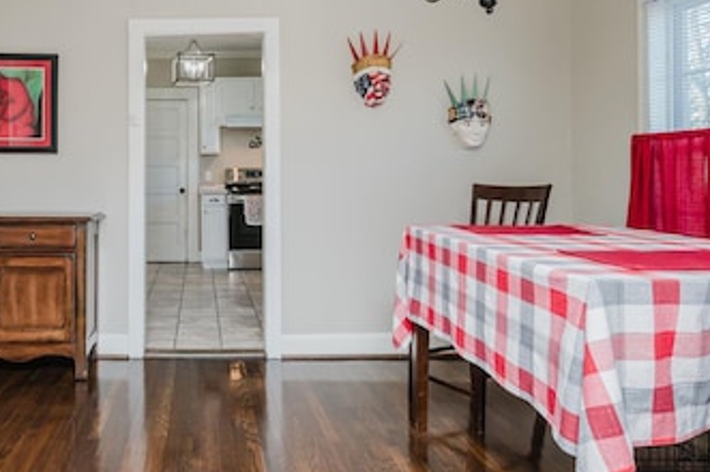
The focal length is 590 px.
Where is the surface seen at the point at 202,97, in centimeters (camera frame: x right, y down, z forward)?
(-184, -166, 672)

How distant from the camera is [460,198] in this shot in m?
3.76

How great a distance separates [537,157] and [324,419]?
2.11 m

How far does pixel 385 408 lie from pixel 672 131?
1.93m

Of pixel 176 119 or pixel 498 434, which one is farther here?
pixel 176 119

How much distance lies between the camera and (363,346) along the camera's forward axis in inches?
145

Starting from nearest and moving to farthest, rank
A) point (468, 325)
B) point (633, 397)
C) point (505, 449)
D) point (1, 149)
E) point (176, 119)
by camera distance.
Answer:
1. point (633, 397)
2. point (468, 325)
3. point (505, 449)
4. point (1, 149)
5. point (176, 119)

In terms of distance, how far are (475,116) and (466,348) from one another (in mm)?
1890

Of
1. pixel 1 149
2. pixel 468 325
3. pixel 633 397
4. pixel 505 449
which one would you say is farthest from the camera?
pixel 1 149

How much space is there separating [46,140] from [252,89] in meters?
3.86

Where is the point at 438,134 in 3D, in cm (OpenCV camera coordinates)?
(46, -62, 369)

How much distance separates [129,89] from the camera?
324cm

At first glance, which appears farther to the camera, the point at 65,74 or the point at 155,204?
the point at 155,204

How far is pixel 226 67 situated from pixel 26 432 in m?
5.51

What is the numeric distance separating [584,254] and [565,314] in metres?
0.44

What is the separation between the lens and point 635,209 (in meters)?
3.34

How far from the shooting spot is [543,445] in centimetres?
263

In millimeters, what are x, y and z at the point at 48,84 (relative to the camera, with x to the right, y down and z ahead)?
(-1806, -891, 3119)

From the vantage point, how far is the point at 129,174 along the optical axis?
3.29 m

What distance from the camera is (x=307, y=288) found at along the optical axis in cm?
360

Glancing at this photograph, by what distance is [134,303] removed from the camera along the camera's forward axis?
3.36 m

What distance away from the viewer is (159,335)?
381 cm

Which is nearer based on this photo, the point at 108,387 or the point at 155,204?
the point at 108,387
